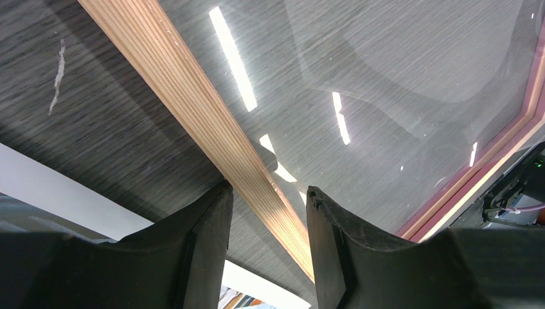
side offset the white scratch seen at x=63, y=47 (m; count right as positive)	-0.067
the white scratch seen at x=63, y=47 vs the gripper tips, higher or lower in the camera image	higher
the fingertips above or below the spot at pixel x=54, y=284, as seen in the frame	above
